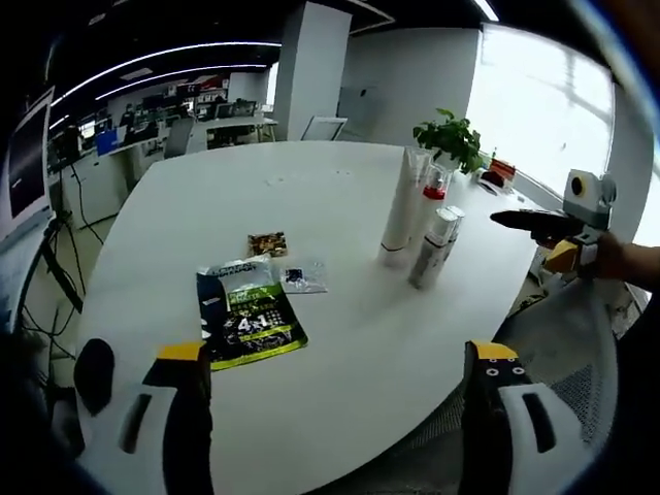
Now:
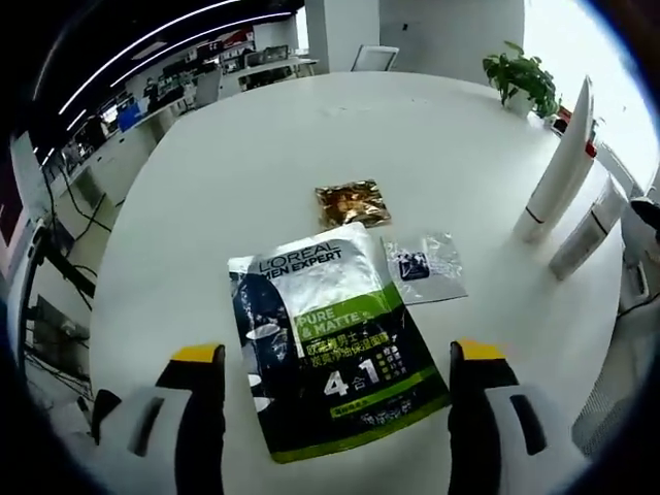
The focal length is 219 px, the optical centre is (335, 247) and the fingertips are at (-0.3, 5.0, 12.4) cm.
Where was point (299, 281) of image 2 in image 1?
[232, 278]
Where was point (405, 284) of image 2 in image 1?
[287, 283]
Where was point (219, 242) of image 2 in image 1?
[185, 258]
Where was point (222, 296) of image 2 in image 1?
[189, 284]
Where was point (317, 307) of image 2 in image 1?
[240, 290]
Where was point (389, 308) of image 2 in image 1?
[275, 293]
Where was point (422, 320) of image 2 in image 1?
[294, 301]
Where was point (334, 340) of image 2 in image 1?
[246, 305]
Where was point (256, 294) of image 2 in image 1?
[209, 284]
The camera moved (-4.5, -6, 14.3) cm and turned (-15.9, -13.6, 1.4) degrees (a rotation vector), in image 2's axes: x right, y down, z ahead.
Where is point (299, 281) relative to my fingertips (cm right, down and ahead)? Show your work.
In image 1: (232, 278)
Lens distortion: too large to triangulate
Depth ≈ 15.8 cm
Right of the camera = (x − centre x) × depth ÷ focal length = (299 − 335) × 15.8 ÷ 219 = -2.6 cm
Down from the camera = (y − centre y) × depth ÷ focal length = (281 − 247) × 15.8 ÷ 219 = 2.5 cm
Offset = (right, down, depth) − fingertips = (-2.6, 2.5, 15.8) − (-0.3, 5.0, 12.4) = (-2.3, -2.5, 3.4) cm
Between the fingers? no
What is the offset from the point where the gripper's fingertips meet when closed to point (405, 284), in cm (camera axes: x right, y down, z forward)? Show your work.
In image 1: (287, 283)
Lens distortion: too large to triangulate
Depth ≈ 15.4 cm
Right of the camera ≈ 5.2 cm
Down from the camera ≈ 2.7 cm
Offset = (right, down, depth) − fingertips = (5.2, 2.7, 15.4) − (-0.3, 5.0, 12.4) = (5.5, -2.3, 3.0) cm
Between the fingers? no
